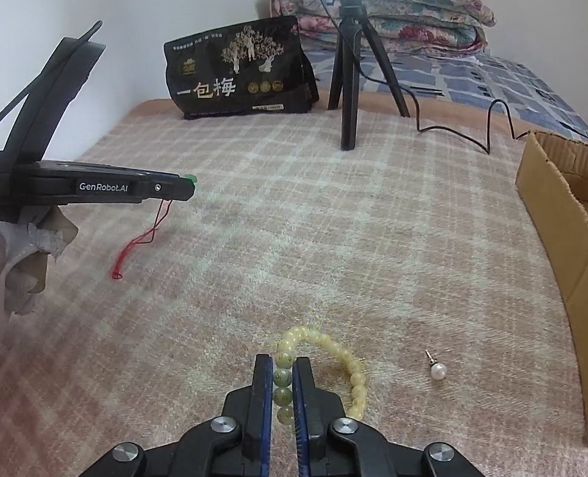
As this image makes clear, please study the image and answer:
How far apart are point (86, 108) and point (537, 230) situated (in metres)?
0.71

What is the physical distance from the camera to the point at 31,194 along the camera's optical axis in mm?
127

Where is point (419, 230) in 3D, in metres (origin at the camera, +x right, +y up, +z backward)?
(0.094, 0.008, -0.225)

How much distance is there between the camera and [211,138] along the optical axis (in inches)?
15.94

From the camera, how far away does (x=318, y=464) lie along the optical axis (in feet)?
0.20

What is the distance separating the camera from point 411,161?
0.30 m

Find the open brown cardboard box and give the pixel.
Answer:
(581, 213)

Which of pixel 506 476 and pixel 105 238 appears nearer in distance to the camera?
pixel 506 476

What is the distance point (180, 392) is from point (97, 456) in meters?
0.07

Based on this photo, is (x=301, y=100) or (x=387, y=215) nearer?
(x=387, y=215)

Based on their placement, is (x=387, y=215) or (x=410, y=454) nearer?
(x=410, y=454)

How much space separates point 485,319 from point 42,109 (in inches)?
11.20

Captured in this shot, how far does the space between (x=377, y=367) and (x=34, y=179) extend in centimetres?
21.2

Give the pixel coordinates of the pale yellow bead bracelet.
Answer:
(330, 346)

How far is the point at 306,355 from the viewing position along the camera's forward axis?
0.17m

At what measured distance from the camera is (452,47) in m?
0.80

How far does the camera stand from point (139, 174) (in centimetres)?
17.8

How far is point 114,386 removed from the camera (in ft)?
0.51

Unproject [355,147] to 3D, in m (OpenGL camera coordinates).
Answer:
(0.067, 0.100, -0.331)
